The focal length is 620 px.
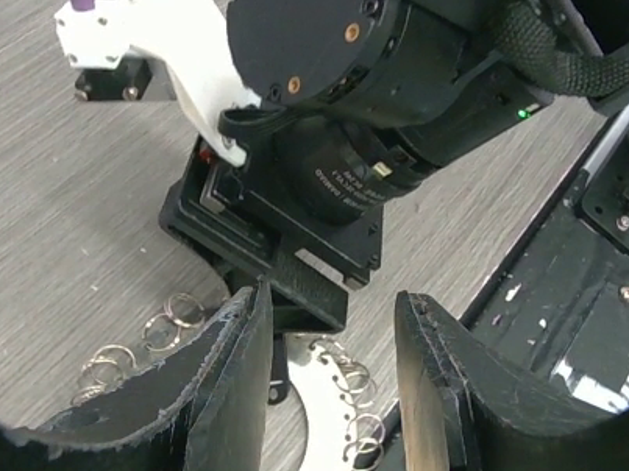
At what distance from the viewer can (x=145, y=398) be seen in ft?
0.27

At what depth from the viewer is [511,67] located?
19.2 centimetres

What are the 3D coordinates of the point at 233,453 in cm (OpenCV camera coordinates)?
(-1.2, 3.4, 9.5)

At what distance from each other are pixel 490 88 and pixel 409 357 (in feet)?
0.37

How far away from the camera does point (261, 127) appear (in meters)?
0.23

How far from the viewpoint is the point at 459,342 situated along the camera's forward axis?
0.10 meters

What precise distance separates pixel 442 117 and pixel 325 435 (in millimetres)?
208

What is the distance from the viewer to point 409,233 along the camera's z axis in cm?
41.0

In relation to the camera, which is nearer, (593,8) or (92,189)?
(593,8)

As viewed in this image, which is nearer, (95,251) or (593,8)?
(593,8)

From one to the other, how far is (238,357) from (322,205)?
0.524ft

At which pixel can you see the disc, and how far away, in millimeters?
[312,465], 339 millimeters

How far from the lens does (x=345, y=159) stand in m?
0.24

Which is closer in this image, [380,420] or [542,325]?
[380,420]

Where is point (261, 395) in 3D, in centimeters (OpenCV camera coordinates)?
(-1.1, 3.4, 13.2)

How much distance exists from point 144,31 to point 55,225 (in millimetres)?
175

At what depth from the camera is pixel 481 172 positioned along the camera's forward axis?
443 mm

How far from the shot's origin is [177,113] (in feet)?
1.33
